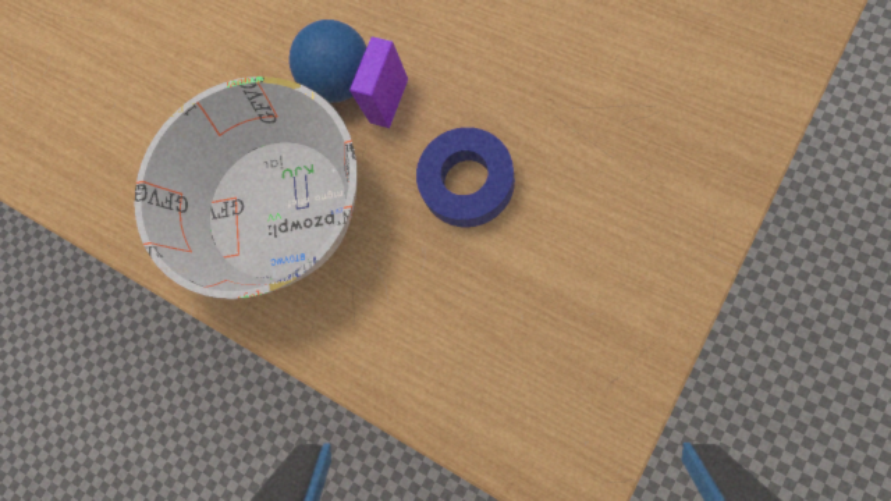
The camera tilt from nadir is 17 degrees.
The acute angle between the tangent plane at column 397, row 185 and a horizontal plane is 0 degrees.
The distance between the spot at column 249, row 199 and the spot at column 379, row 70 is 134 mm.
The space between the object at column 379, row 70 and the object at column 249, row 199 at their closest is 19 mm.
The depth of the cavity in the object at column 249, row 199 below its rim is 54 mm.
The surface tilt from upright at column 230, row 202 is 90 degrees.
